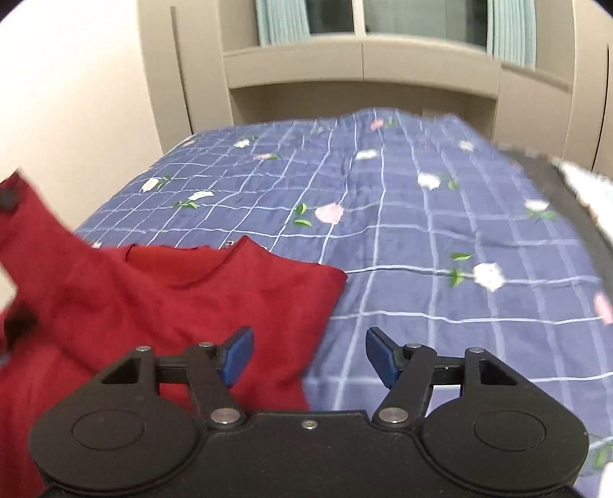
Operator: If I drew a straight line from point (x=217, y=132) to the red garment at (x=161, y=291), how long would it be? A rough figure will do.
Robot: 30 inches
Operator: I want to know how far the red garment at (x=161, y=291) is from the camera. A rough figure will do.
Robot: 12 inches
Operator: Is point (x=320, y=293) less than 6.3 inches out from the lens?
Robot: no
Operator: Distance from camera: which is greater, point (x=412, y=398) or point (x=153, y=460)?
Robot: point (x=412, y=398)
Operator: Could you estimate how much farther point (x=312, y=76) is from the camera than point (x=294, y=217)? A rough figure will do.
Robot: 29 inches
Operator: the depth at point (x=217, y=132)? A rough figure will do.
Robot: 34 inches
Operator: What's the camera's distance to point (x=428, y=243)? A rough figure will do.
Robot: 13 inches
